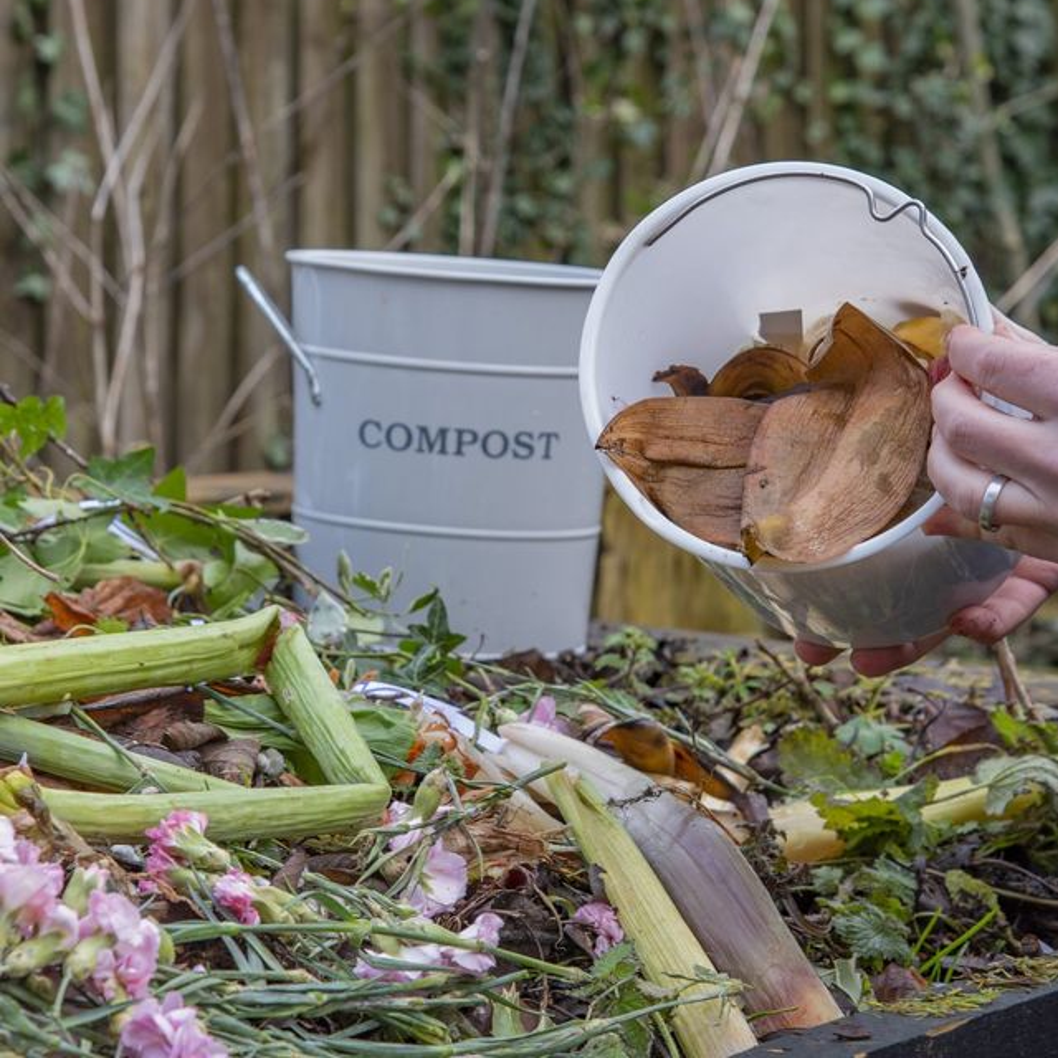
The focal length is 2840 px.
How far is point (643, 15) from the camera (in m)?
3.235
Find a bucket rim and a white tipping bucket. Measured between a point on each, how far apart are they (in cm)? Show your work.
Bucket rim: at (642, 243), depth: about 136.3 cm
White tipping bucket: at (721, 311), depth: about 139.8 cm
Difference across the image: about 5.0 cm
Depth difference = 139.8 - 136.3 = 3.5 cm
Distance = sqrt(difference across the image^2 + depth difference^2) = sqrt(5.0^2 + 3.5^2) = 6.1 cm
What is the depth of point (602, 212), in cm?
317.8
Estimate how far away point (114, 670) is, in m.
1.191
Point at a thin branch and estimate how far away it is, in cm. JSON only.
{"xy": [521, 35], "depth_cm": 301.8}
